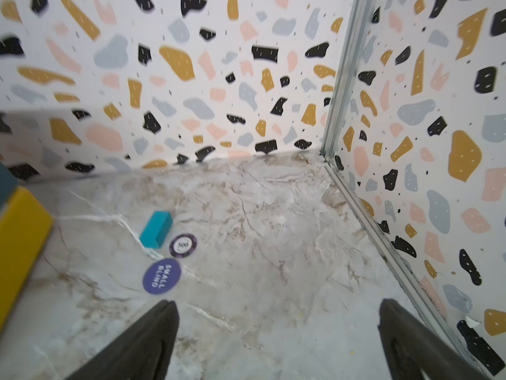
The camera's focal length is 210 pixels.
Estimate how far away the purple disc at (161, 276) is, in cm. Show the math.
True size ≈ 4.4 cm
Opposite edges: (154, 262), (168, 290)
Size in the image = √((168 − 154)² + (290 − 262)²) = 31 px
Depth = focal length × true size / size in the image = 210 × 4.4 / 31 = 29.8 cm
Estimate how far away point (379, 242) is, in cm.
38.4
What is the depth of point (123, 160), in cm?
46.4
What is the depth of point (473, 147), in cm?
26.9
